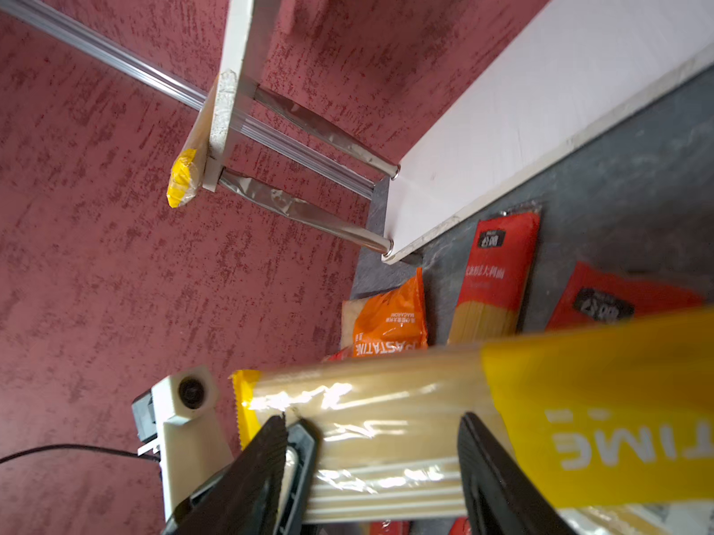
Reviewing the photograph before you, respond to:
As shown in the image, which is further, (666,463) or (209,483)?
(209,483)

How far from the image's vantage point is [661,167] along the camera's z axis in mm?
245

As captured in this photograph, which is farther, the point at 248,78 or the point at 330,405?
the point at 248,78

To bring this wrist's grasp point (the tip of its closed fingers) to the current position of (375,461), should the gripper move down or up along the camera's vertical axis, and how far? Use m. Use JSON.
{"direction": "down", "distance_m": 0.043}

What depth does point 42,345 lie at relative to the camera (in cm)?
54.8

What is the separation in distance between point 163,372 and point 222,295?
0.17 m

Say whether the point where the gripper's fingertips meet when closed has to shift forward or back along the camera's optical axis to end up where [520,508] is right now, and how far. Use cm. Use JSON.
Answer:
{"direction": "back", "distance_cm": 3.5}

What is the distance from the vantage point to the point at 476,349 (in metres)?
0.13

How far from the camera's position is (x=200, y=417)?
0.22 metres

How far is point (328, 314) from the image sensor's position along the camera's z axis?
2.594 ft

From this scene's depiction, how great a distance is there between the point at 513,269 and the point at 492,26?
363mm

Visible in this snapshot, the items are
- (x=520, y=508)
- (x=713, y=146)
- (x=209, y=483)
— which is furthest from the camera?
(x=713, y=146)

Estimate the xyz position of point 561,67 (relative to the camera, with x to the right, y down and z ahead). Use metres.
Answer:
(0.206, -0.188, 0.290)

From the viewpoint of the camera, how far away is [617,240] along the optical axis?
259 millimetres

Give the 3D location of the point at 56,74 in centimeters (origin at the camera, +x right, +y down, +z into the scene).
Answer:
(-60.0, -36.2, 61.6)

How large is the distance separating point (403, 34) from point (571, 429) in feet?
1.81

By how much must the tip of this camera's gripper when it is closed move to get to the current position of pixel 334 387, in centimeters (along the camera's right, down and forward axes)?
(-1.4, 1.0, 6.2)

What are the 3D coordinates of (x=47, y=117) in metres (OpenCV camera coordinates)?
(-0.599, -0.273, 0.599)

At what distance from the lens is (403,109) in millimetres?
621

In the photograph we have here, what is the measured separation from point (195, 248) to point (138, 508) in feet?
1.52

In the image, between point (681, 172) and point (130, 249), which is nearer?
point (681, 172)

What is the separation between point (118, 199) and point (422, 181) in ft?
2.00

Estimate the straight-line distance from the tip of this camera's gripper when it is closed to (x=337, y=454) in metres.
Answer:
0.08

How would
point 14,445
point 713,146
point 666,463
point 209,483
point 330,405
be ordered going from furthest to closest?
point 14,445, point 713,146, point 209,483, point 330,405, point 666,463

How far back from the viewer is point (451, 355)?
13.4 centimetres

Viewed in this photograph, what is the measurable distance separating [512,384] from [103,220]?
75.8cm

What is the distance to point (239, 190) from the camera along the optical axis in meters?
0.41
